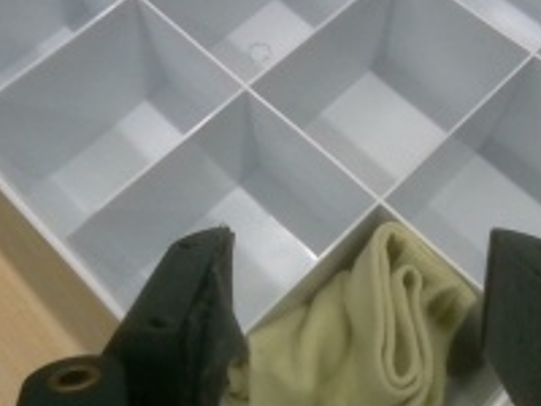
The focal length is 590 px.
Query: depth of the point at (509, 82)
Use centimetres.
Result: 19.7 cm.
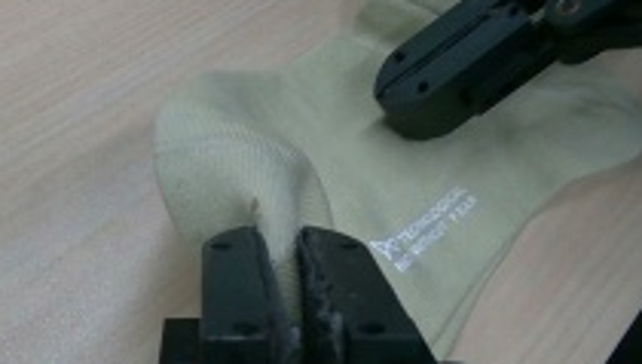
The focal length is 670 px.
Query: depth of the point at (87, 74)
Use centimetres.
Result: 18.0 cm.
